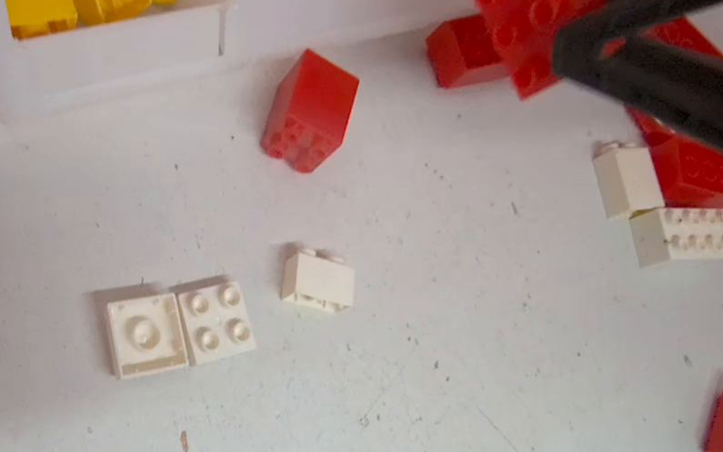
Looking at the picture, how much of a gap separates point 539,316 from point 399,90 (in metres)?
0.15

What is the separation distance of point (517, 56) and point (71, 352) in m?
0.21

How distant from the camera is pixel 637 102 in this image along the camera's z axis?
246 mm

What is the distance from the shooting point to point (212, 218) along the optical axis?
29.9 cm

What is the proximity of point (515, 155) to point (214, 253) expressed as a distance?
0.704 feet

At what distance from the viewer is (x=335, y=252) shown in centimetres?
33.3

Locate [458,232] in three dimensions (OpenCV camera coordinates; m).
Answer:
(0.050, 0.006, 0.384)

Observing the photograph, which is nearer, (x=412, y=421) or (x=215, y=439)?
(x=215, y=439)

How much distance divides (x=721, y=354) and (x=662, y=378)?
62 millimetres

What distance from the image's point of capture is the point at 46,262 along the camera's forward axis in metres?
0.25

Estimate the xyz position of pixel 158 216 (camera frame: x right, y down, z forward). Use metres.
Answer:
(-0.097, -0.005, 0.284)

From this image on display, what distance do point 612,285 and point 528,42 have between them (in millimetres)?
226

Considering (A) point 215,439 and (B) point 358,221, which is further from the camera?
(B) point 358,221

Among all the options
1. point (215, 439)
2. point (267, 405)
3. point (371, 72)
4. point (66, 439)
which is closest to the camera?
point (66, 439)

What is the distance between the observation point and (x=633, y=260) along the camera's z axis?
458 millimetres

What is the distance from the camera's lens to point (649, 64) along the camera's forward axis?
0.25m

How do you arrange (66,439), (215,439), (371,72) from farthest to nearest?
(371,72)
(215,439)
(66,439)

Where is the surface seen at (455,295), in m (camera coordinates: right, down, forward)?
(0.048, 0.038, 0.369)

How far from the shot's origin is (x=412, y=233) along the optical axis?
0.36 m

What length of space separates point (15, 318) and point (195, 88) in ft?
0.48

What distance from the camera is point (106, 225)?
0.27m

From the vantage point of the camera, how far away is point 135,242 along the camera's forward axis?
0.897ft

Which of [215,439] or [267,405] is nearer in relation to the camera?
[215,439]
